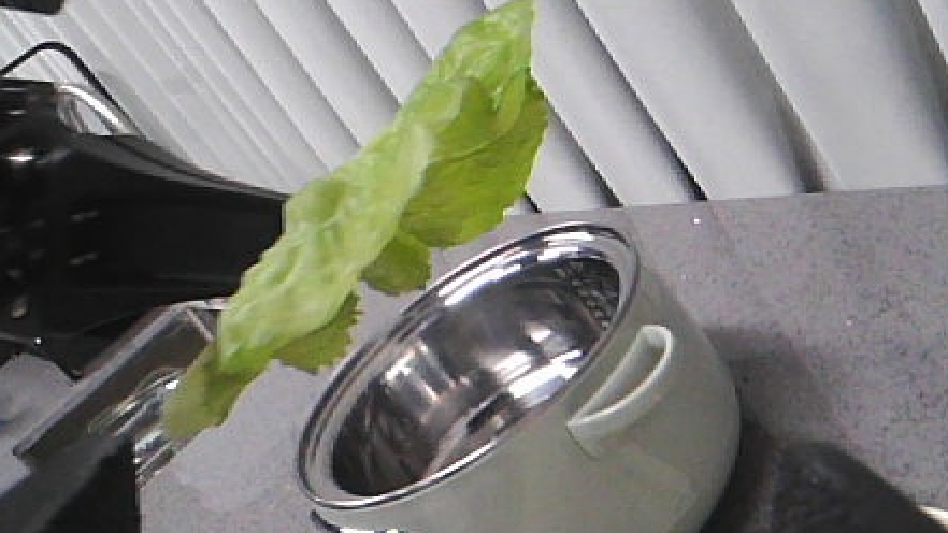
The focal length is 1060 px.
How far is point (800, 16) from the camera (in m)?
0.720
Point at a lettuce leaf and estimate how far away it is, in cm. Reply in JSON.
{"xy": [441, 175], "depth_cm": 26.5}
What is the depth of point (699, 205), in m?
0.922
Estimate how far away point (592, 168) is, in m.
1.051
